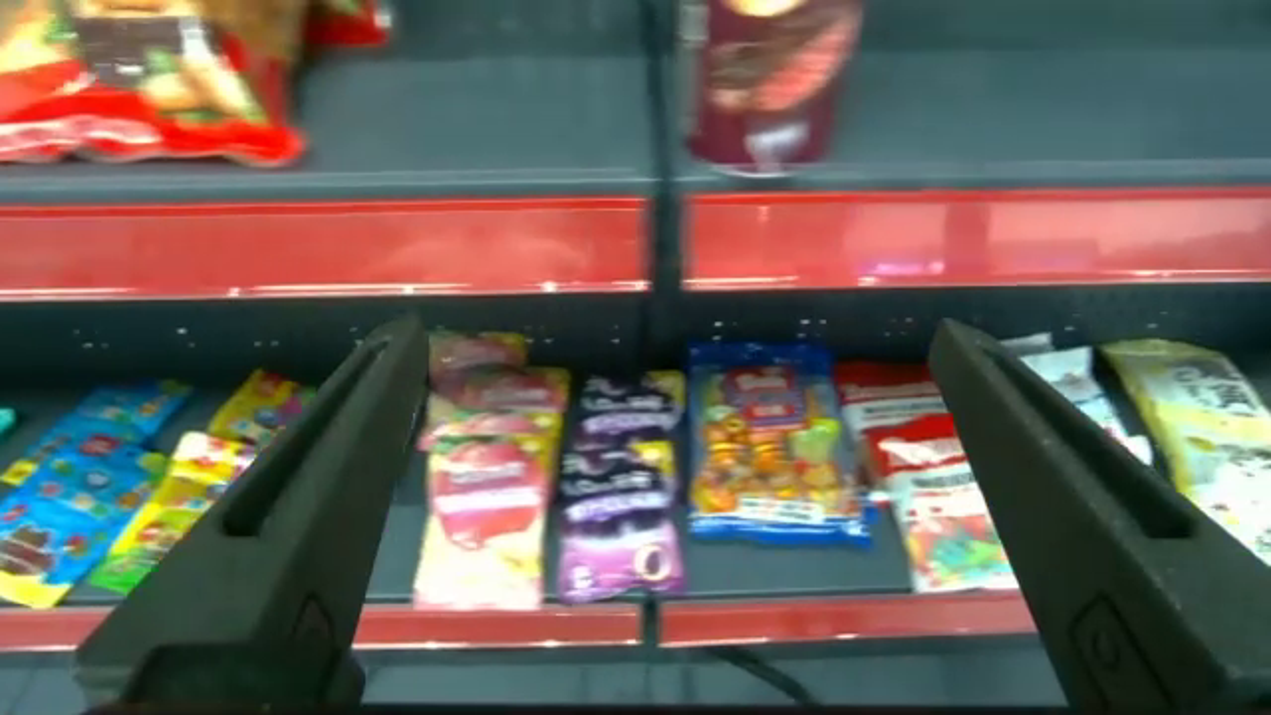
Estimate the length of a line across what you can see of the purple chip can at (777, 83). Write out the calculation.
Physical size ≈ 5.2 cm
Edge pixels: (700, 74), (836, 91)
Apparent size = √((836 - 700)² + (91 - 74)²) = 137 px
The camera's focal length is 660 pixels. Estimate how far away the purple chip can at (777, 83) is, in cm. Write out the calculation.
Distance from the camera = focal length · physical size / apparent size = 660 · 5.2 / 137 = 25.1 cm
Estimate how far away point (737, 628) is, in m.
0.588
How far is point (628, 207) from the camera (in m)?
0.271
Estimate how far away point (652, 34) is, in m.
0.391
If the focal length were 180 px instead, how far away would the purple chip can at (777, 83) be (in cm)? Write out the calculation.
Distance from the camera = focal length · physical size / apparent size = 180 · 5.2 / 137 = 6.8 cm
